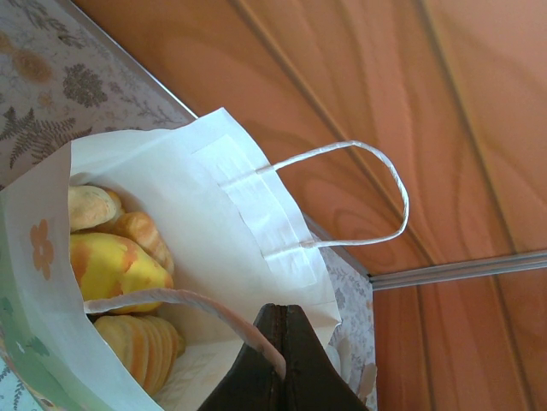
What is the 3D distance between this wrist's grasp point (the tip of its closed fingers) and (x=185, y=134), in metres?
0.177

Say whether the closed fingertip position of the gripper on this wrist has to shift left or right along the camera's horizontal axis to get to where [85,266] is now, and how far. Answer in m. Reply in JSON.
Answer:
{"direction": "left", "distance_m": 0.127}

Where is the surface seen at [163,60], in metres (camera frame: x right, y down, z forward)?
(-0.179, -0.234, 0.537)

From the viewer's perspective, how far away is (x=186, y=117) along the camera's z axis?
1.901ft

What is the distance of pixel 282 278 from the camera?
0.941 feet

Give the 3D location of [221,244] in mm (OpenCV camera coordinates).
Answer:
(-47, 36, 303)

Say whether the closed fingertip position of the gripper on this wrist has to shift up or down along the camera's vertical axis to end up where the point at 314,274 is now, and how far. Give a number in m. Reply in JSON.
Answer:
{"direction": "down", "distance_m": 0.024}

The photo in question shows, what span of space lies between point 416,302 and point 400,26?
78.5 centimetres

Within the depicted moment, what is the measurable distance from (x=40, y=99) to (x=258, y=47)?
0.986ft

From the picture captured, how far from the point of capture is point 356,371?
2.657 feet

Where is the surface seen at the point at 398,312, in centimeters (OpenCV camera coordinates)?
(37.3, 32.1, 99.4)

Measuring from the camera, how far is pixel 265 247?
0.943 feet

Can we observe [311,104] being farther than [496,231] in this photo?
No

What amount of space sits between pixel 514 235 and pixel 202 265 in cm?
81.9

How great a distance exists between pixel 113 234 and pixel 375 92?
0.460 meters

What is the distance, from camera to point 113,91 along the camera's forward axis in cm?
47.0

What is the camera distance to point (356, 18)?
456 mm

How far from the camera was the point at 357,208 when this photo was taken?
2.663 feet

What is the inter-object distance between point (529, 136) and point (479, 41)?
224mm

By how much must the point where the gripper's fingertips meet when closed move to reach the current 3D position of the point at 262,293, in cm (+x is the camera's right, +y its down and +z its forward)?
(-1.2, 4.6, 20.1)

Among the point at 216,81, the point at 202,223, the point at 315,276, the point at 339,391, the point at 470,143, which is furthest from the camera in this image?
the point at 470,143

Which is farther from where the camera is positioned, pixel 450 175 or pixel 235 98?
pixel 450 175

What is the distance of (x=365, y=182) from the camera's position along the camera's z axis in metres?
0.733

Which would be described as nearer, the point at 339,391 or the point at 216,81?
the point at 339,391

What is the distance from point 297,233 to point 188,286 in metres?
0.131

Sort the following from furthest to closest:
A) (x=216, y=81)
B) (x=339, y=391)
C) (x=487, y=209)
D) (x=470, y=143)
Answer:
1. (x=487, y=209)
2. (x=470, y=143)
3. (x=216, y=81)
4. (x=339, y=391)

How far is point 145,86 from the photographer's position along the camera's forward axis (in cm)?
52.0
